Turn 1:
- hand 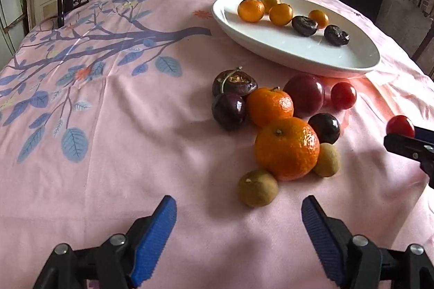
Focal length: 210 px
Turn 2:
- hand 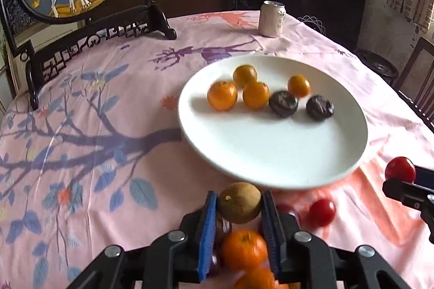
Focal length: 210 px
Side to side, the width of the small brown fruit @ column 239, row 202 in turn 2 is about 2.3 centimeters.
